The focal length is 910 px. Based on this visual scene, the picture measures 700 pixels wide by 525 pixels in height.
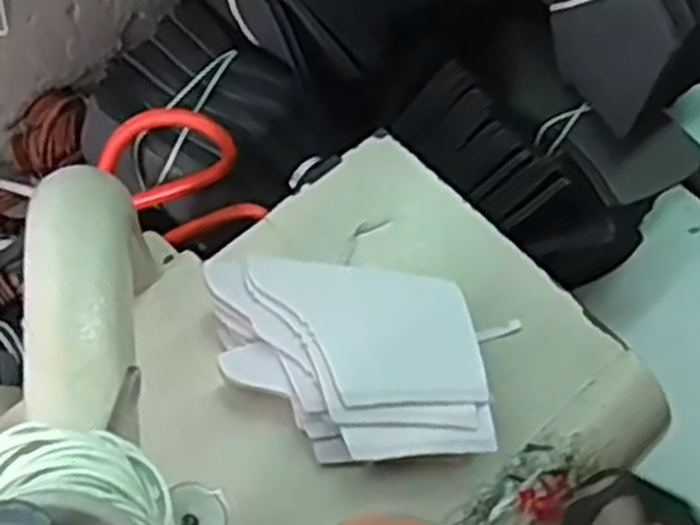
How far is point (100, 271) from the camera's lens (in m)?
0.334

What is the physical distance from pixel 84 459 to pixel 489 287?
0.936 feet

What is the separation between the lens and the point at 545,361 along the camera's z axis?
46.2cm

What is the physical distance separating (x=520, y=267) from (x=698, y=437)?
0.210 metres

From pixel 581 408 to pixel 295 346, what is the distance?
5.68 inches

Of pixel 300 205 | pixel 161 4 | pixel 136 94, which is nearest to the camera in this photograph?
pixel 300 205

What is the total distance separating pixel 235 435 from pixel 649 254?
1.176 ft

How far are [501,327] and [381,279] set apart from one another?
0.069 metres

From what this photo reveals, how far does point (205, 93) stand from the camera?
21.98 inches

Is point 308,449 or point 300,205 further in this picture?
point 300,205

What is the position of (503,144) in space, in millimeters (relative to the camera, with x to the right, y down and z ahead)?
(86, -67, 523)

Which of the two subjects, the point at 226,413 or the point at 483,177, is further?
the point at 483,177

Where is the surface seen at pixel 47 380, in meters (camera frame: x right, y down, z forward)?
(-0.105, 0.041, 0.306)

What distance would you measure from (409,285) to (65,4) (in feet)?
0.923

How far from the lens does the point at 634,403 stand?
46.1cm

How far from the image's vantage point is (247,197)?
53.4 centimetres

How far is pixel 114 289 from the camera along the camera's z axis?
1.096ft

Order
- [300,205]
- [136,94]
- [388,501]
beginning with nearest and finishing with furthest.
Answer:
[388,501] < [300,205] < [136,94]

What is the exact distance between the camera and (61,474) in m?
0.225

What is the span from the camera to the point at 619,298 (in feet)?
2.121

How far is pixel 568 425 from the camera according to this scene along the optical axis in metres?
0.449

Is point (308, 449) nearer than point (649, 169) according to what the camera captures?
Yes

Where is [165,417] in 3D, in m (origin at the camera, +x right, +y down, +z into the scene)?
(-0.087, 0.073, 0.423)
